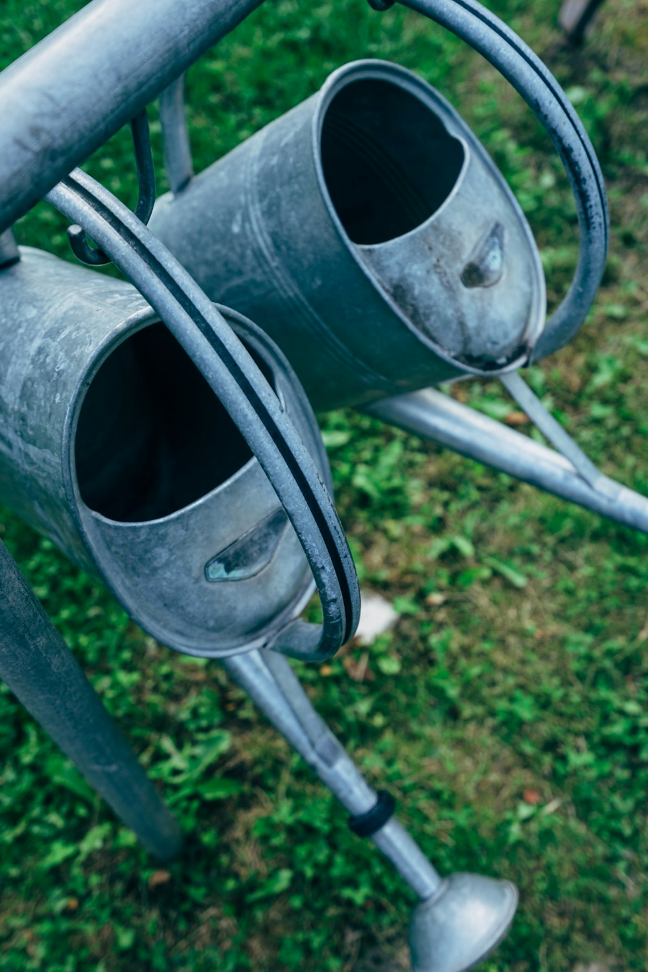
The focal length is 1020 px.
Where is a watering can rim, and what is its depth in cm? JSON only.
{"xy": [91, 515], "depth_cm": 65.8}
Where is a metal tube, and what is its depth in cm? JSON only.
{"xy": [326, 758], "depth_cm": 86.3}
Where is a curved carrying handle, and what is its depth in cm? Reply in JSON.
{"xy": [236, 398], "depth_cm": 56.6}
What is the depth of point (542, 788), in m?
1.11
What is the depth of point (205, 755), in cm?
107.5
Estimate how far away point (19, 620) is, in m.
0.67
